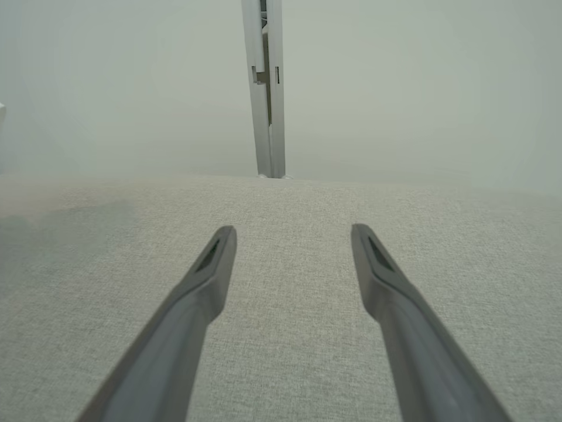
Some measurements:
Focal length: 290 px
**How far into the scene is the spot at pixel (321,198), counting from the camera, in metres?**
I'd estimate 0.391 m.

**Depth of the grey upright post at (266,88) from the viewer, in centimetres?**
That's 68.2 cm.

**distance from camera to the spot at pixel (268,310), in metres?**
0.232 m from the camera.

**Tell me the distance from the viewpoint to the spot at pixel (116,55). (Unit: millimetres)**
Maybe 693 mm.

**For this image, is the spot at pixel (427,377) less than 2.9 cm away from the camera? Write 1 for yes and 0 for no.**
0

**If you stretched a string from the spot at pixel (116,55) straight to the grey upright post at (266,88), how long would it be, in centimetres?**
About 37.7 cm apart.

